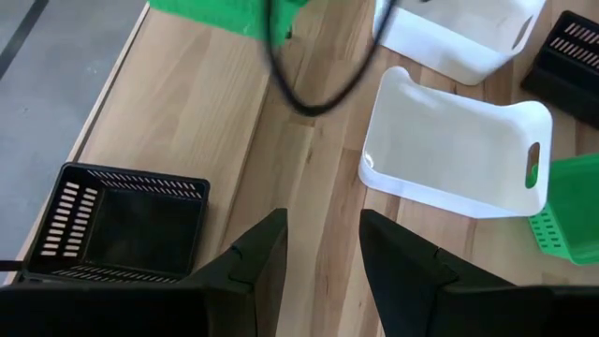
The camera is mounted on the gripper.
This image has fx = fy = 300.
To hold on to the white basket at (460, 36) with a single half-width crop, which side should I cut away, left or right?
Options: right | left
left
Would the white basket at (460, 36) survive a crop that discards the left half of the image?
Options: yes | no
yes
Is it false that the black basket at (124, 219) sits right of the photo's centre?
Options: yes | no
yes
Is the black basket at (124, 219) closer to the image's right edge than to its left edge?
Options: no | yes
no
